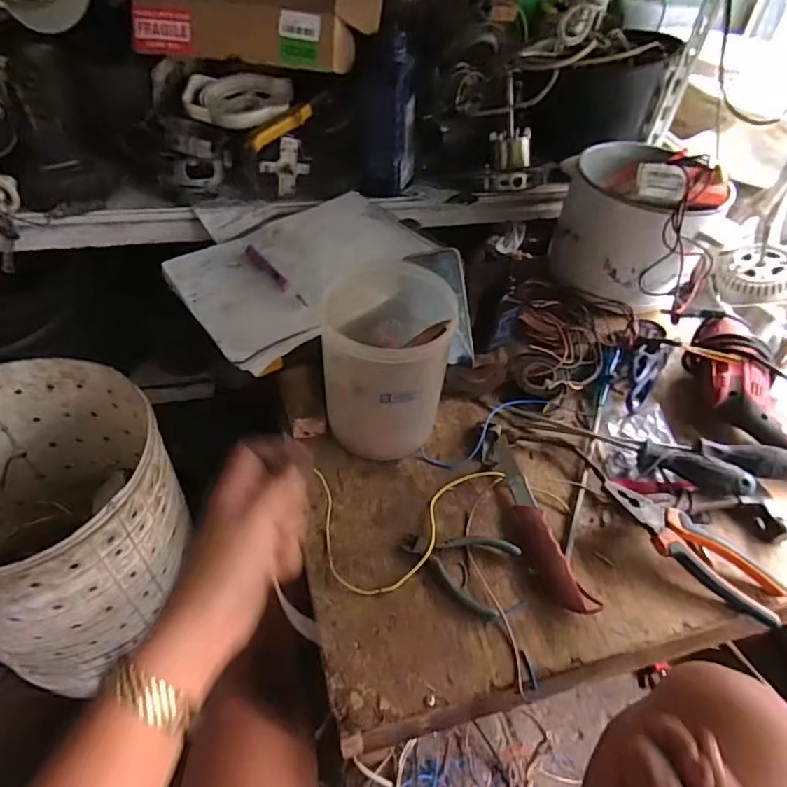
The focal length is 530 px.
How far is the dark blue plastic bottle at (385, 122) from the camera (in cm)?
79.8
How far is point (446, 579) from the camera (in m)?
0.512
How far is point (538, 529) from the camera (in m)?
0.539
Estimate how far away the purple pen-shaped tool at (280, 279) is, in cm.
66.0
